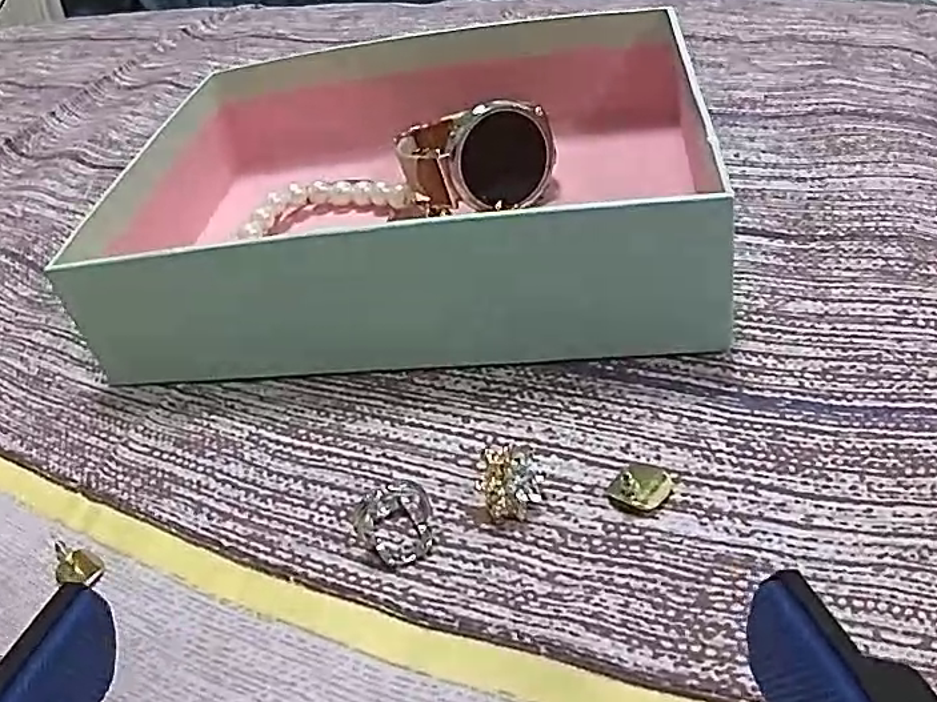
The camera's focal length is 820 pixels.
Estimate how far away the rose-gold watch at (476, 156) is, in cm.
29.1
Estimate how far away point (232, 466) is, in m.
0.220
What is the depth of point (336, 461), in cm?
21.5
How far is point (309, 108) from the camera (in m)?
0.341
